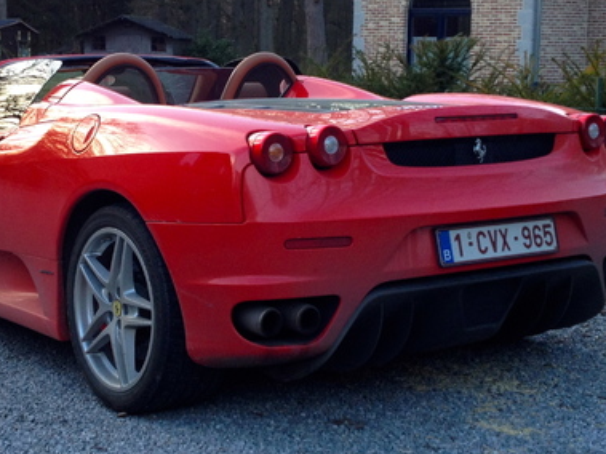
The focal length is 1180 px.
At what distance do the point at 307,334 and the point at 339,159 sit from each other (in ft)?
1.93

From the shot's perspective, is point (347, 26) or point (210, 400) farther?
point (347, 26)

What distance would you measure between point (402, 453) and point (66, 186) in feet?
5.34

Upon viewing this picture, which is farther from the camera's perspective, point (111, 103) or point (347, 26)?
point (347, 26)

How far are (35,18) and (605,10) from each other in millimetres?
40463

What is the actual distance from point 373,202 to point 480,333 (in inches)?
29.1

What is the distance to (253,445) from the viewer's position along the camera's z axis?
398 cm

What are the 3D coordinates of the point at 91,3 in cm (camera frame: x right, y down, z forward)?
(-1192, -1261, 6623)

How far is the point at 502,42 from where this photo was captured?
31.0m

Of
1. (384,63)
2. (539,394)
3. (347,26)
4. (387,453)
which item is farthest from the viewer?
(347,26)

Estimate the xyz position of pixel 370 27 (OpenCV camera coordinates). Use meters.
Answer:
(1.93, -5.74, 34.24)

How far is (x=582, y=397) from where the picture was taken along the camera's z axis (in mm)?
4559

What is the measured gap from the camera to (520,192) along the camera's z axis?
4.32 meters

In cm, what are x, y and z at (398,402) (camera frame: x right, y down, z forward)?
(36, 66, 446)

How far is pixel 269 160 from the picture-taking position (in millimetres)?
3819

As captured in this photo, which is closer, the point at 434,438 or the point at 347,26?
the point at 434,438

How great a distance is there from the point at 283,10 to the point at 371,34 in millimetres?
26288

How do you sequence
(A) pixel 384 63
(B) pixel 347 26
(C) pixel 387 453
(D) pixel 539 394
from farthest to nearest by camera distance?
(B) pixel 347 26, (A) pixel 384 63, (D) pixel 539 394, (C) pixel 387 453

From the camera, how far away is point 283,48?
201ft

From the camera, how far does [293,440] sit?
403 centimetres

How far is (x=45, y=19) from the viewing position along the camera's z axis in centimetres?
6446

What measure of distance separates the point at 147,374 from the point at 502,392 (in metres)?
1.40

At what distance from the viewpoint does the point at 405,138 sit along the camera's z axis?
13.4 ft
